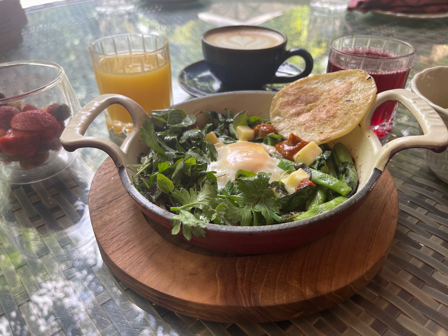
[request] Which is further into the scene, the drinking glass near 131,76 or the black saucer near 213,85?
[reply] the black saucer
[request] what is distance of the toasted potato flatbread near 323,104 to the camera
[reply] approximately 42.2 cm
[request] What's farther from the viewpoint: the glass of beet juice near 377,66 or the spot at 347,232?
[reply] the glass of beet juice near 377,66
[request] ok so the wooden serving trivet near 241,275 and the black coffee cup near 250,56, which one is further away from the camera in this shot
[reply] the black coffee cup
[request] How much more distant than the spot at 46,273 is the spot at 377,120?
[reply] approximately 11.8 cm
[request] Need depth of the spot at 365,262 from the camera.
[reply] approximately 33.1 cm
[request] Length of the straight line joining the black coffee cup near 250,56 and the toasted potato flatbread near 323,104?
[reply] approximately 10.7 cm
